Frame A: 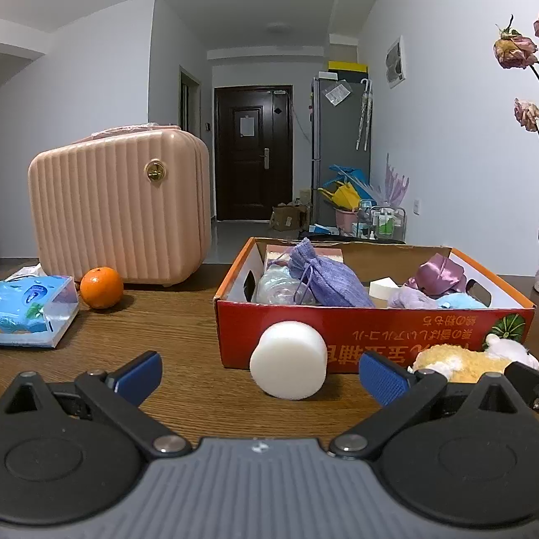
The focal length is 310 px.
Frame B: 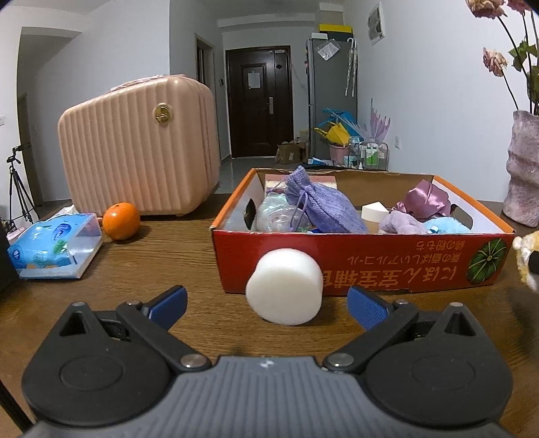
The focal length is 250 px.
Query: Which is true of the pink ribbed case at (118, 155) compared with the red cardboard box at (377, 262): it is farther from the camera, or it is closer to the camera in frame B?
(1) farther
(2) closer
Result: 1
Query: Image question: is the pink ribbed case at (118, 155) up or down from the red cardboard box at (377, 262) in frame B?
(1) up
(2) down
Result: 1
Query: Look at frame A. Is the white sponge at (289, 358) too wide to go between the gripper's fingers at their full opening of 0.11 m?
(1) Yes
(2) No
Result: 2
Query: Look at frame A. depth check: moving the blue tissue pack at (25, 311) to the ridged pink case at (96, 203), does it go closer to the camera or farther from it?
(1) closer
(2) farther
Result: 2
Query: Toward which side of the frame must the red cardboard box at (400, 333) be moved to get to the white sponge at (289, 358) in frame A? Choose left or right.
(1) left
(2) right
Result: 1
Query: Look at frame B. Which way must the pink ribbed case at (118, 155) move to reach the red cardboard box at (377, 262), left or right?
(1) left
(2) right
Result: 2
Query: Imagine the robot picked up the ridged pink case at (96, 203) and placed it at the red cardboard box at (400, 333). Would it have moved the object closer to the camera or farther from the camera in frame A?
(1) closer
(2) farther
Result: 1
